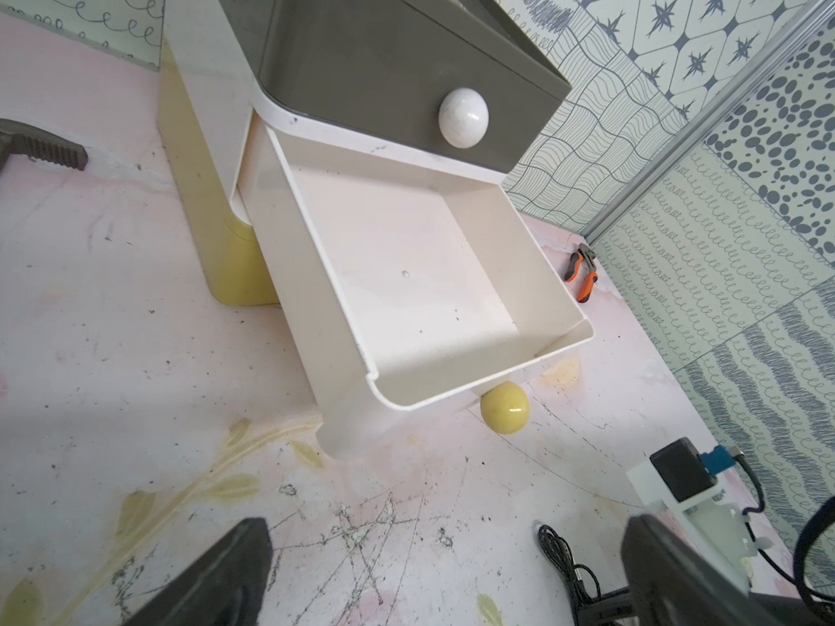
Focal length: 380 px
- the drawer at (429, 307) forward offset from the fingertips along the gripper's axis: 18.2 cm
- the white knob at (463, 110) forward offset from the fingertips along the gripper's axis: 17.2 cm
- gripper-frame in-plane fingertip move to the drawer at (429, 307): 1.2 cm left, 2.2 cm down
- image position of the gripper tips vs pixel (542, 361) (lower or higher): lower
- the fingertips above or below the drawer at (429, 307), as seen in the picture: below
